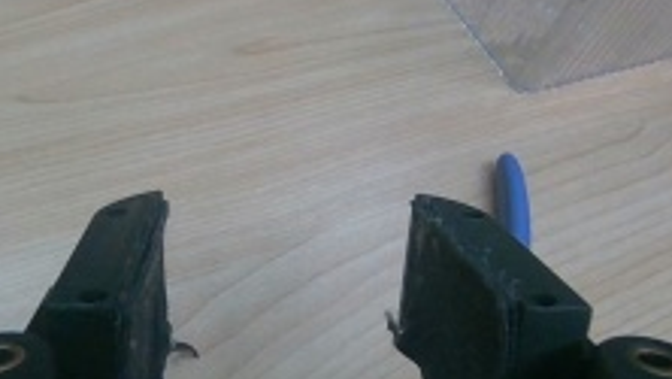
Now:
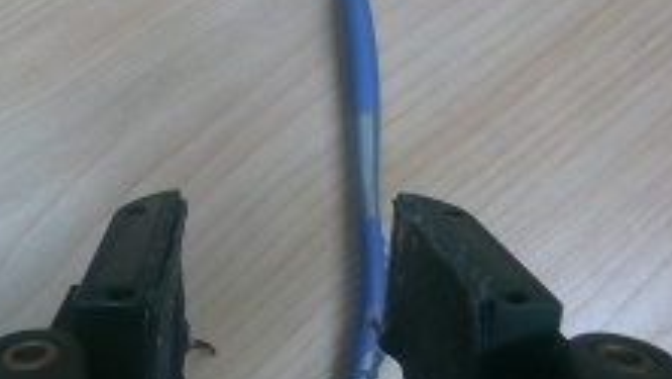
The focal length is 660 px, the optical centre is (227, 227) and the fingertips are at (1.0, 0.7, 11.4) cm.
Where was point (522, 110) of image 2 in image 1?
[644, 291]
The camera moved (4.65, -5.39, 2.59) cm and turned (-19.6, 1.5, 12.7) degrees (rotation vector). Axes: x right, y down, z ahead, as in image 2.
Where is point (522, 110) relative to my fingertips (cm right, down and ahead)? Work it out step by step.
Same point in image 1: (644, 291)
Lens distortion: small
Without the rotation = (644, 291) rotated by (19.6, -1.5, -12.7) degrees = (619, -32)
Disparity in y = -32 - 110 = -142 px
Pixels from centre = -32 - 227 = -259 px
Depth = (focal length * move down - pixels from centre * move ahead) / disparity = (660 * (-5.39) - (-259) * 2.59) / (-142) = (-3557.4 - (-670.81)) / (-142) = -2886.59 / (-142) = 20.3 cm
Right of the camera = (x - centre x) * depth / focal length = (522 - 227) * 20.3 / 660 = 9.1 cm
Down from the camera = (y - centre y) * depth / focal length = (110 - 227) * 20.3 / 660 = -3.6 cm
Offset = (right, down, depth) - fingertips = (9.1, -3.6, 20.3) - (1.0, 0.7, 11.4) = (8.1, -4.3, 8.9) cm
Between the fingers? no
